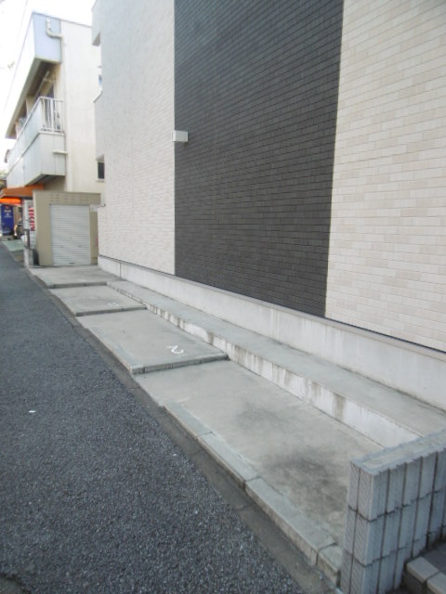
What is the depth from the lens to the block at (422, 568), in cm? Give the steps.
Edge pixels: (411, 561), (431, 577)
Real span across the line of sight: about 11.2 cm
Apparent span = sqrt((431 - 411)^2 + (577 - 561)^2) = 26 px
Focal length: about 410 px
Distance from the camera = focal length * real span / apparent span = 410 * 11.2 / 26 = 176.6 cm
